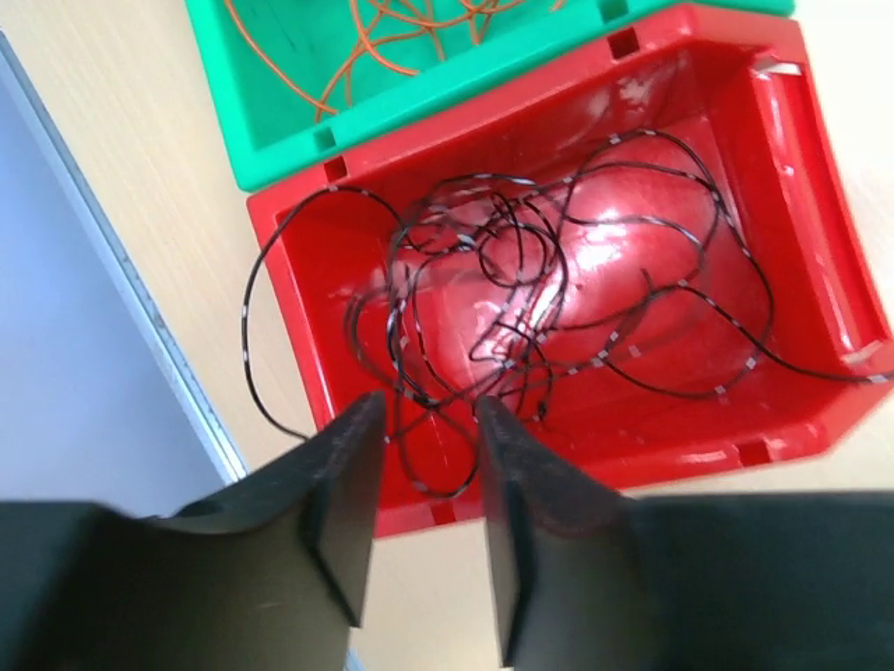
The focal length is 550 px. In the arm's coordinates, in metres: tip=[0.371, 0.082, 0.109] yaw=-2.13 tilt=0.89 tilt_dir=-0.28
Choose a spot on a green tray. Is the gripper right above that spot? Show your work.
Green tray: at (274, 139)
Spot straight below the gripper: (506, 370)
Gap right in the image ~ -0.063 m
Gap up in the image ~ 0.083 m
Image right, in the arm's axes = (cos(yaw), sin(yaw)) = (cos(-2.13), sin(-2.13)) = (-0.531, -0.848)
Image up, in the arm's axes = (-sin(yaw), cos(yaw)) = (0.848, -0.531)
Move = gap right * image right + gap up * image up = -0.063 * (-0.531, -0.848) + 0.083 * (0.848, -0.531) = (0.104, 0.009) m
Target = tip + move = (0.371, 0.082) + (0.104, 0.009) = (0.475, 0.091) m
Length of the move = sqrt(0.104**2 + 0.009**2) = 0.104 m
Lined up (within 0.02 m)? 0.104 >= 0.02, so no
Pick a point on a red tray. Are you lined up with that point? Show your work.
Red tray: at (718, 77)
Spot straight below the gripper: (506, 370)
Gap right in the image ~ 0.077 m
Gap up in the image ~ 0.098 m
Image right, in the arm's axes = (cos(yaw), sin(yaw)) = (cos(-2.13), sin(-2.13)) = (-0.531, -0.848)
Image up, in the arm's axes = (-sin(yaw), cos(yaw)) = (0.848, -0.531)
Move = gap right * image right + gap up * image up = 0.077 * (-0.531, -0.848) + 0.098 * (0.848, -0.531) = (0.042, -0.117) m
Target = tip + move = (0.371, 0.082) + (0.042, -0.117) = (0.413, -0.035) m
Length of the move = sqrt(0.042**2 + (-0.117)**2) = 0.124 m
Lined up (within 0.02 m)? 0.124 >= 0.02, so no
